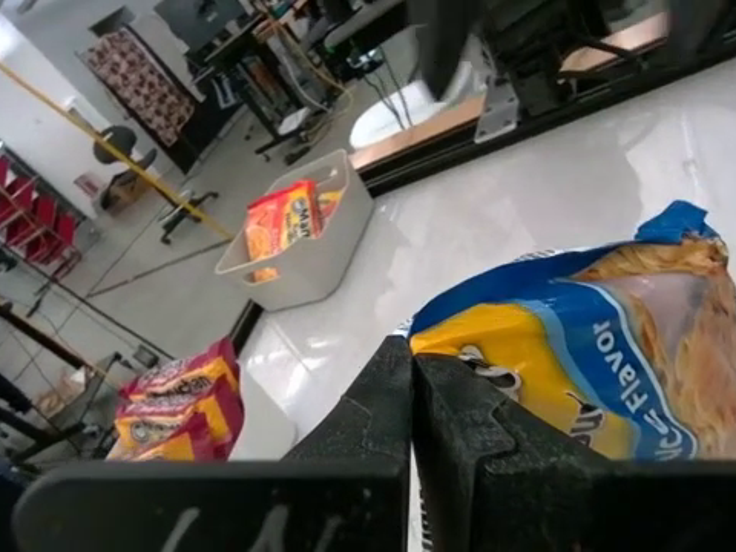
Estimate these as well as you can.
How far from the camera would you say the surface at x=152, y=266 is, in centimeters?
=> The surface at x=152, y=266 sits about 434.9 centimeters away.
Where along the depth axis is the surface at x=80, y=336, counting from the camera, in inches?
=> Close to 151.7 inches.
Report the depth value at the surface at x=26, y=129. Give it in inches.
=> It's about 213.4 inches away.
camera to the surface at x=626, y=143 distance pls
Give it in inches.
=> Approximately 17.7 inches.
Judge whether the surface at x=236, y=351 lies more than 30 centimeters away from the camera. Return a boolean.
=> True
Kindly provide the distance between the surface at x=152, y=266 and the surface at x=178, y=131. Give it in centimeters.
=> approx 220.4 centimeters
